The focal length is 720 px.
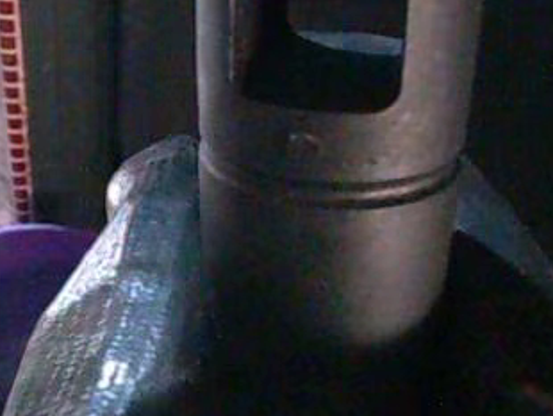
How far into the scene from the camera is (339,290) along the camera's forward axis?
6.3 cm

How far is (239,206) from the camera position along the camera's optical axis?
0.064 m

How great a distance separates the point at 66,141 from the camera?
81.3 centimetres

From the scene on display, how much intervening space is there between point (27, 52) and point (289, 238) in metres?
0.719

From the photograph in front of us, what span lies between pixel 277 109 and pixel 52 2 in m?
0.698

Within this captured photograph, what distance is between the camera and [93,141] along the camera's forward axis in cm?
83.2

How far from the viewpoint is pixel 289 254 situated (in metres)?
0.063

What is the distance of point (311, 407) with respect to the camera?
0.069 meters

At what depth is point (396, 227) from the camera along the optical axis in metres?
0.062

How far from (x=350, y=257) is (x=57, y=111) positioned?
2.515 ft

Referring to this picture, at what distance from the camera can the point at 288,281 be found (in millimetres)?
63

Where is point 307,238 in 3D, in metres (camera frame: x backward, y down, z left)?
(-0.062, 0.002, -0.003)

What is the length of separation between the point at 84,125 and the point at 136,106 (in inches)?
2.49

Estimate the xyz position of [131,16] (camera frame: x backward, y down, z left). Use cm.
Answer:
(-73.2, -19.8, 15.2)

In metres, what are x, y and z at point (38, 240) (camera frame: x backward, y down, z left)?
(-0.791, 0.035, 0.262)

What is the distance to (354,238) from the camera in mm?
61
